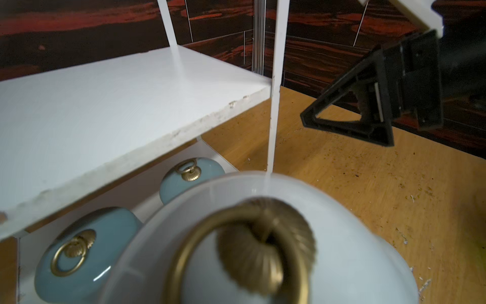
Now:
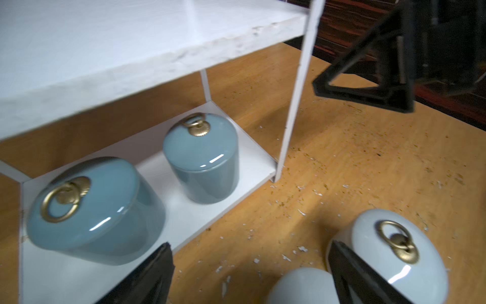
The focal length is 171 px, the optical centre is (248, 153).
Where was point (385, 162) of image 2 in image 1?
[363, 182]
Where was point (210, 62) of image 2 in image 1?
[198, 132]
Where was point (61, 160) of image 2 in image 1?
hidden
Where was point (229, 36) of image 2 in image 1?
[211, 113]
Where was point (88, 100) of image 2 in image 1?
[109, 178]
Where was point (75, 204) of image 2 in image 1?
[83, 256]
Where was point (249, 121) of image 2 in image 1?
[238, 155]
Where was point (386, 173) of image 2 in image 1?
[365, 192]
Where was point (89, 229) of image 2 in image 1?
[93, 279]
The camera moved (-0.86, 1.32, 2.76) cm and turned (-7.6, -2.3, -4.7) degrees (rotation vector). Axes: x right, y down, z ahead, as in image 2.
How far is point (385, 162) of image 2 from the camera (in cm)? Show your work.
Match in image 1: (363, 182)
Lens distortion: small
Corrected for the turn = (363, 182) rotated by (7.6, 2.3, 4.7) degrees = (369, 169)
Shift in x = 369 − 385 = -16 px
Pixels from centre = 369 − 248 = 121 px
Depth = (focal length × move right − pixels from centre × move ahead) / shift = (171 × (-0.86) − 121 × 2.76) / (-16) = (-147.06 − 333.96) / (-16) = -481.02 / (-16) = 30.1 cm
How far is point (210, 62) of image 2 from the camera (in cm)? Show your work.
Match in image 1: (198, 132)
Lens distortion: small, but non-square pixels can throw off triangulation
Estimated depth ≈ 8.9 cm
